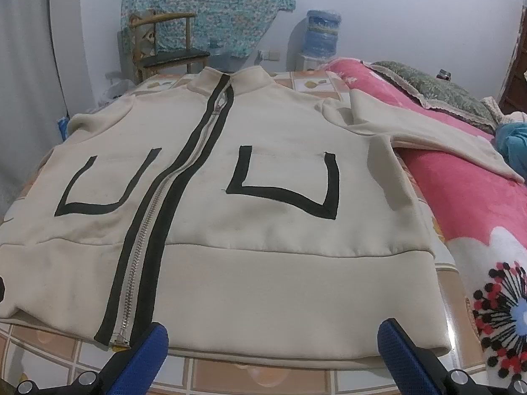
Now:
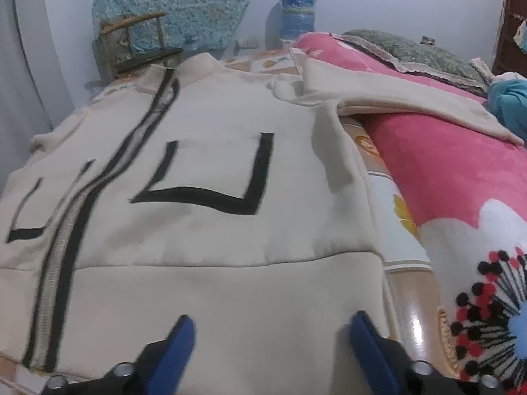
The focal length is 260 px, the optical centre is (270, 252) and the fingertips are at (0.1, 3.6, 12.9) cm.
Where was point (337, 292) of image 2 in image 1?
[408, 279]
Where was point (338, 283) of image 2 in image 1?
[409, 272]
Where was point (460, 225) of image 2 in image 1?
[476, 243]
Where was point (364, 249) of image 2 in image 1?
[424, 249]
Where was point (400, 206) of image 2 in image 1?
[436, 225]
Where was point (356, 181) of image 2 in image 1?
[413, 204]
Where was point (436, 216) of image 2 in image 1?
[458, 235]
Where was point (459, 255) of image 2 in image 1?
[475, 264]
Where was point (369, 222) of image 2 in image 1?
[425, 232]
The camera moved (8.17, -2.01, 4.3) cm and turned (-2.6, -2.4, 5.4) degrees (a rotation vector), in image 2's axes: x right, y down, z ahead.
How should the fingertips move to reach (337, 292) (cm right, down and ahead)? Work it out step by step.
In image 1: (408, 279)
Lens distortion: too large to triangulate
Estimated depth ≈ 13.9 cm
Right of the camera = (x - centre x) * depth / focal length = (337 - 270) * 13.9 / 260 = 3.6 cm
Down from the camera = (y - centre y) * depth / focal length = (292 - 252) * 13.9 / 260 = 2.1 cm
From the fingertips = (right, down, depth) - fingertips = (3.6, 2.1, 13.9) - (0.1, 3.6, 12.9) = (3.5, -1.5, 1.0) cm
Would closing now pinch that exact spot? maybe
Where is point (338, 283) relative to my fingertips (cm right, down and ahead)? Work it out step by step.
In image 1: (409, 272)
Lens distortion: too large to triangulate
Estimated depth ≈ 14.1 cm
Right of the camera = (x - centre x) * depth / focal length = (338 - 270) * 14.1 / 260 = 3.7 cm
Down from the camera = (y - centre y) * depth / focal length = (283 - 252) * 14.1 / 260 = 1.7 cm
From the fingertips = (right, down, depth) - fingertips = (3.7, 1.7, 14.1) - (0.1, 3.6, 12.9) = (3.6, -1.9, 1.2) cm
Would closing now pinch that exact spot? no
